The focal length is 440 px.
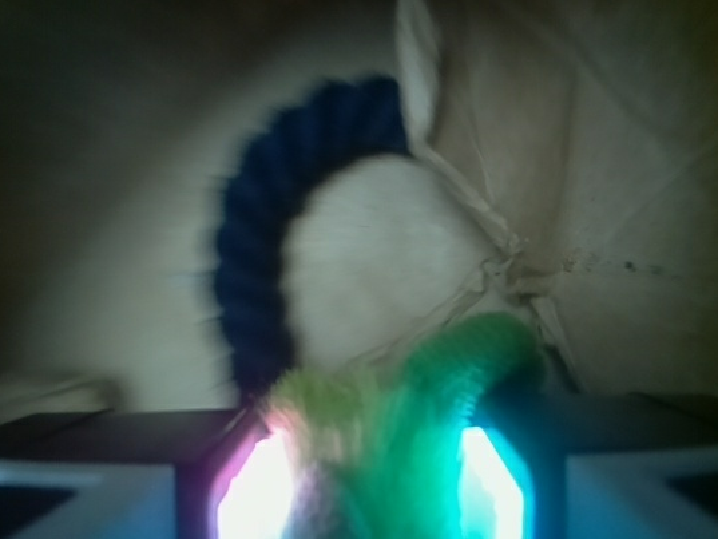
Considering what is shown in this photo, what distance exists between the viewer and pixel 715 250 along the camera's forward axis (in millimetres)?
106

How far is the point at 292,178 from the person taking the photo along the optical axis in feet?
0.351

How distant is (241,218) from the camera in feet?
0.350

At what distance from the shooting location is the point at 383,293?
11.1 centimetres

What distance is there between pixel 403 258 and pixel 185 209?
0.058 meters

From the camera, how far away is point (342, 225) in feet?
0.367

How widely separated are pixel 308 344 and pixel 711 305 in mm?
103

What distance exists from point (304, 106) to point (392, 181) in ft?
0.091

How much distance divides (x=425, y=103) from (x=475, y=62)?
1.6 cm

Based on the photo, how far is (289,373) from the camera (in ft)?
0.354

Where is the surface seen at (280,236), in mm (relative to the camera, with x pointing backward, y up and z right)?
(-110, 8, -20)

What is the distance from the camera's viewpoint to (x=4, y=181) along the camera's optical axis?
0.329 ft

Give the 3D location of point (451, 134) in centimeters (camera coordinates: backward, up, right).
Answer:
(-10.9, 3.3, 2.3)

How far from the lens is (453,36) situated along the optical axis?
0.352 feet

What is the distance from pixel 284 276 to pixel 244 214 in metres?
0.018

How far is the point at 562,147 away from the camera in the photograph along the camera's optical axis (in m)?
0.107

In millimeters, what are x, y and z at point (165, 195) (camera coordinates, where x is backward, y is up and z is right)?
(-113, 19, -50)

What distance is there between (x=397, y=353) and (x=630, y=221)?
0.066 metres
